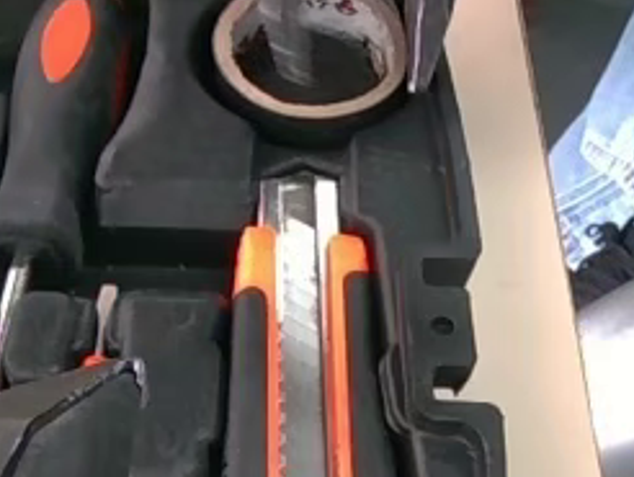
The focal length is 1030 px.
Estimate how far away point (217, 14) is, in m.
0.261
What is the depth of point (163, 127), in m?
0.234
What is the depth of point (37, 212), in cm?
21.2
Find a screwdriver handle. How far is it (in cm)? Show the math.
Location: (70, 94)
Endpoints: (12, 114), (106, 138)
Span in pixels = √((106 - 12)² + (138 - 114)²) = 97 px
True span ≈ 2.2 cm
Distance = focal length · true span / span in pixels = 1030 · 2.2 / 97 = 23.4 cm
